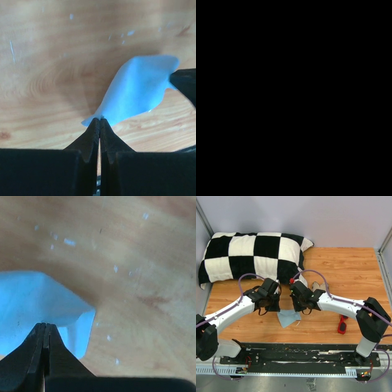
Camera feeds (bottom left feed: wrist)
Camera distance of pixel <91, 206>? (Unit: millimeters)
185 millimeters
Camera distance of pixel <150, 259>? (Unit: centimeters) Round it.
19 centimeters
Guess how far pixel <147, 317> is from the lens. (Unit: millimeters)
205 millimeters
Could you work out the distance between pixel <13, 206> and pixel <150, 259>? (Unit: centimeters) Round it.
11 centimeters
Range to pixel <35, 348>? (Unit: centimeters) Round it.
10 centimeters
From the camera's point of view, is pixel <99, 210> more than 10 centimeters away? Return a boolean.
True
